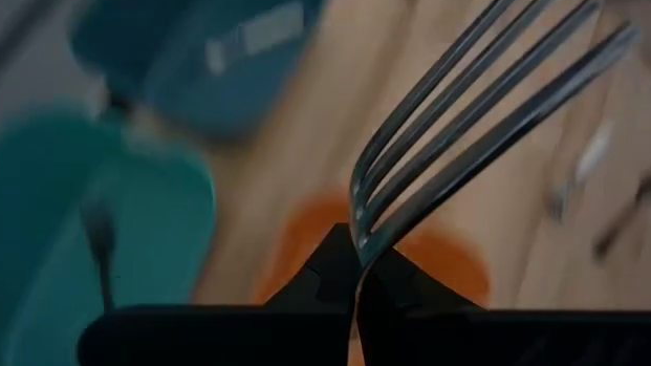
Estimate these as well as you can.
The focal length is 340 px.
(1) Distance between the point at (90, 196) and the point at (263, 243) please
In meters, please. Reply in plain English.
Solution: I'd say 0.197 m.
(2) I'm trying to tell which is farther from the camera, the point at (602, 294) or the point at (124, 19). Reply in plain English.
Solution: The point at (602, 294), by depth.
(3) Work out how far the point at (431, 300) is from the camera's viewpoint. In meters, please. Reply in plain English.
Solution: It's 0.061 m away.
